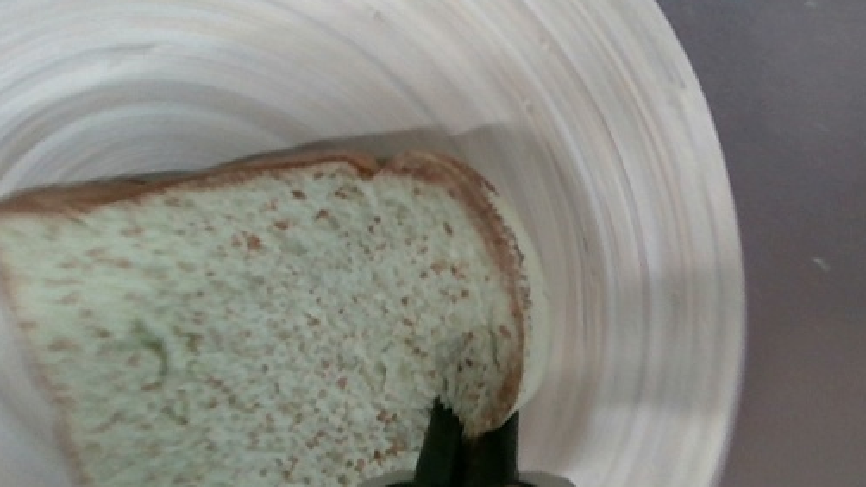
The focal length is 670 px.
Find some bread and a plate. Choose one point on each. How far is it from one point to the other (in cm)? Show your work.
Bread: at (257, 320), depth ≈ 16.1 cm
Plate: at (395, 9), depth ≈ 17.0 cm
Difference in the image plane ≈ 8.4 cm
Depth difference = 17.0 − 16.1 = 0.9 cm
Straight-line distance = √(difference in the image plane² + depth difference²) = √(8.4² + 0.9²) = 8.4 cm
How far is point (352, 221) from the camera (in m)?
0.154
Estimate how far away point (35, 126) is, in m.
0.176
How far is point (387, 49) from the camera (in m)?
0.173
